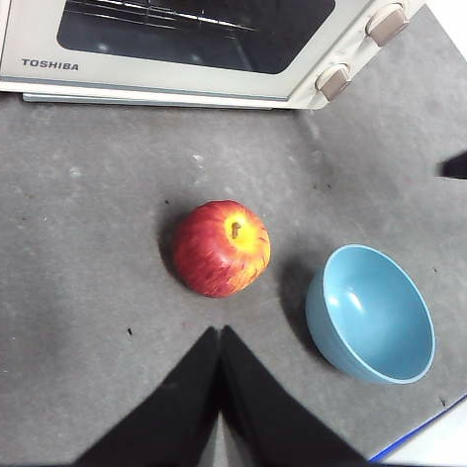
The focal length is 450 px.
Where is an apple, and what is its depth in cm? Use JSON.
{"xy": [221, 247], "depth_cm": 32.5}
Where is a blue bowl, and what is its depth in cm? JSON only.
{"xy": [370, 314], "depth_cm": 43.1}
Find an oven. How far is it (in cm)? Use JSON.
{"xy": [174, 31], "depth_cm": 35.2}
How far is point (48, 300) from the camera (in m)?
0.307
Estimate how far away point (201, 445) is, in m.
0.090
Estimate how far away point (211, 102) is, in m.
0.450
